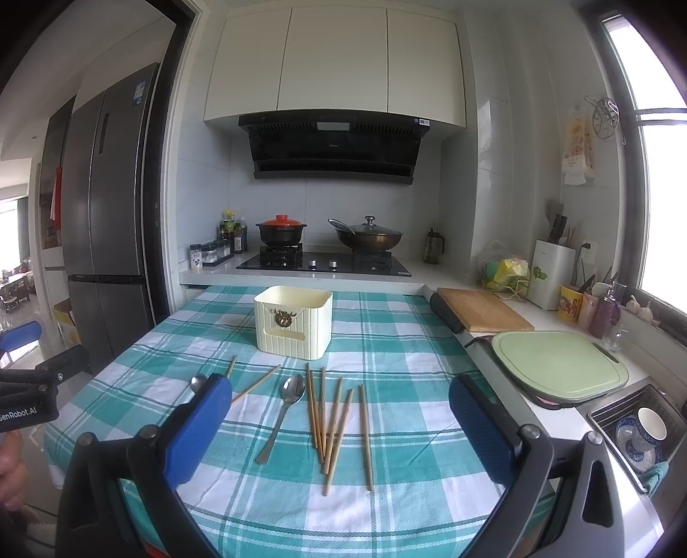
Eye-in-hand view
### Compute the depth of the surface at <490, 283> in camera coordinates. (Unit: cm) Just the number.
93.1

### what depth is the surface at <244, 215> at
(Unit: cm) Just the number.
147.7

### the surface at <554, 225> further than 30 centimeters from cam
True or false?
True.

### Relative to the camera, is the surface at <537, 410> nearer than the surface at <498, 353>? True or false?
True.

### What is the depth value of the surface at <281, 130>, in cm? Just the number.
111.6

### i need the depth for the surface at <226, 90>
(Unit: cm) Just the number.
90.1

